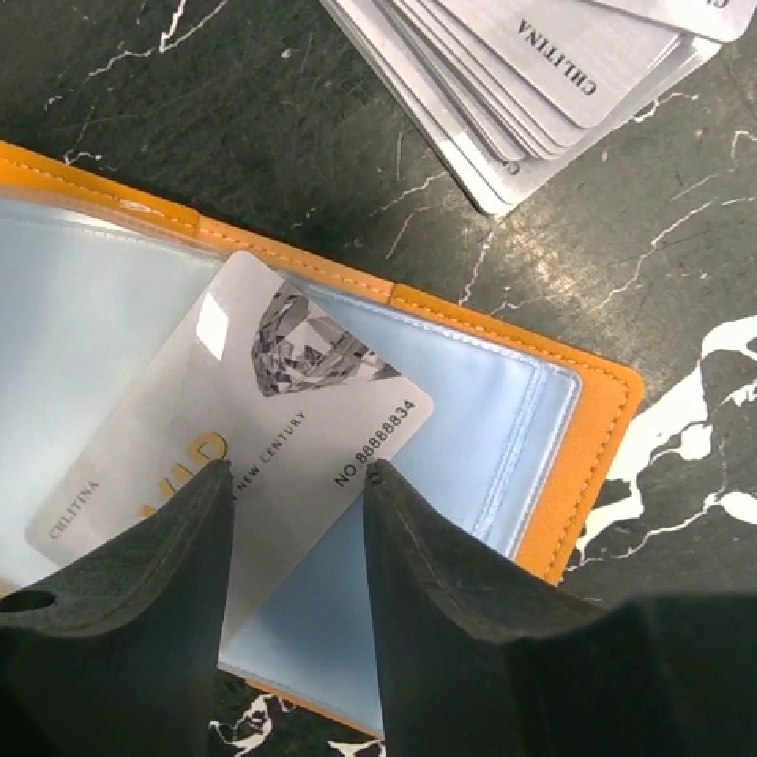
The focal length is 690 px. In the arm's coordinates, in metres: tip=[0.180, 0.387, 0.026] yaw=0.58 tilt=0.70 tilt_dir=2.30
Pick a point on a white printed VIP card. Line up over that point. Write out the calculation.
White printed VIP card: pixel (264, 393)
Spot straight below the gripper: (297, 471)
Gap right in the picture ≈ -0.007 m
Gap up in the picture ≈ 0.018 m
Picture right, in the arm's axes = (cos(yaw), sin(yaw)) = (cos(0.58), sin(0.58)) = (0.836, 0.548)
Picture up, in the arm's axes = (-sin(yaw), cos(yaw)) = (-0.548, 0.836)
Move = gap right × picture right + gap up × picture up = -0.007 × (0.836, 0.548) + 0.018 × (-0.548, 0.836) = (-0.016, 0.011) m
Target = tip + move = (0.180, 0.387) + (-0.016, 0.011) = (0.164, 0.398) m
Length of the move = √((-0.016)² + 0.011²) = 0.019 m
Lined up before the move (within 0.02 m)? 0.019 < 0.02, so yes
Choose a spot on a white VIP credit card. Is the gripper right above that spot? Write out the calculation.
White VIP credit card: pixel (581, 48)
Spot straight below the gripper: (297, 471)
Gap right in the picture ≈ 0.052 m
Gap up in the picture ≈ 0.083 m
Picture right, in the arm's axes = (cos(yaw), sin(yaw)) = (cos(0.58), sin(0.58)) = (0.836, 0.548)
Picture up, in the arm's axes = (-sin(yaw), cos(yaw)) = (-0.548, 0.836)
Move = gap right × picture right + gap up × picture up = 0.052 × (0.836, 0.548) + 0.083 × (-0.548, 0.836) = (-0.002, 0.098) m
Target = tip + move = (0.180, 0.387) + (-0.002, 0.098) = (0.178, 0.485) m
Length of the move = √((-0.002)² + 0.098²) = 0.098 m
Lined up (within 0.02 m)? 0.098 ≥ 0.02, so no
